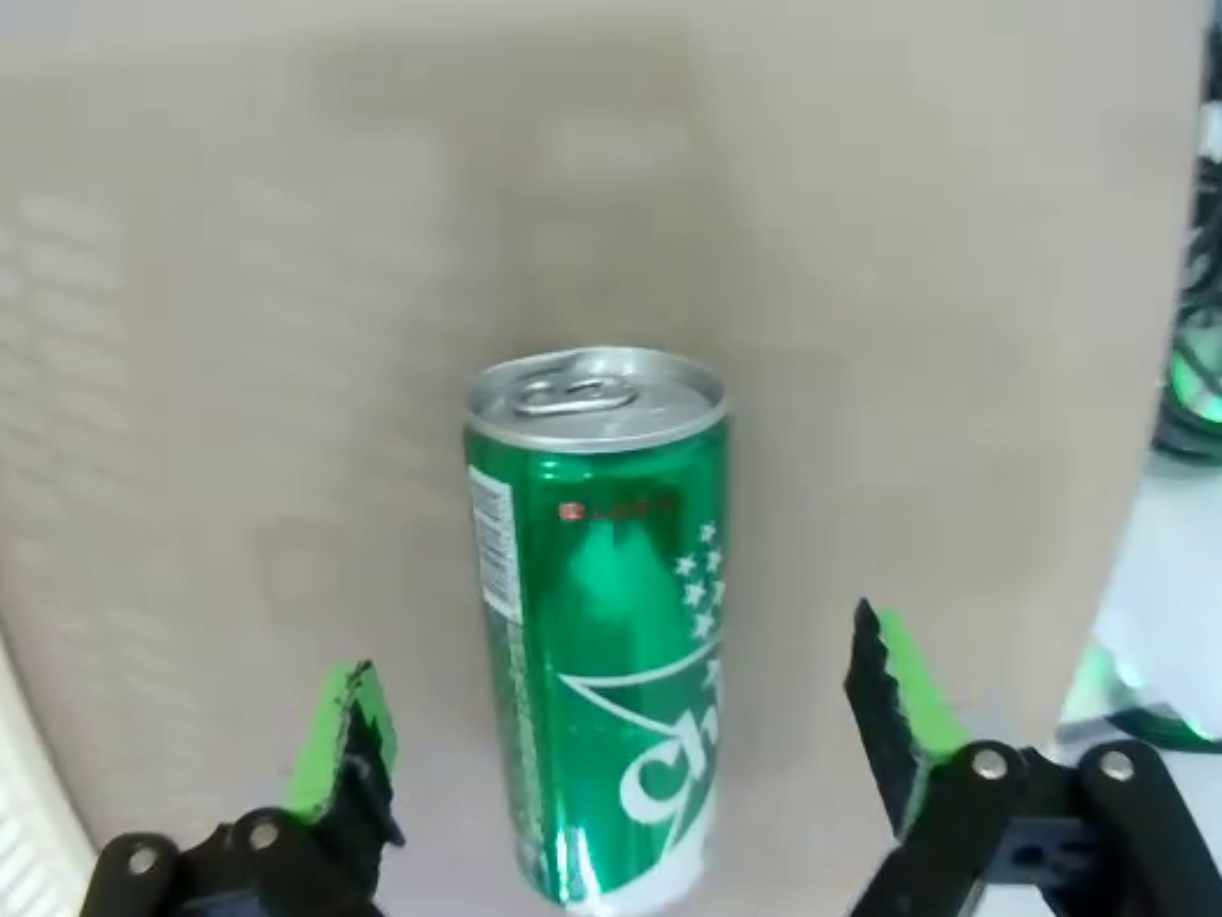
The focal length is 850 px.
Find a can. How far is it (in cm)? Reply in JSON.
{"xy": [593, 444], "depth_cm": 14.1}
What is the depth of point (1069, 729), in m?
0.421
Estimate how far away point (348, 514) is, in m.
0.197
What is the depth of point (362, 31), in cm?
15.8
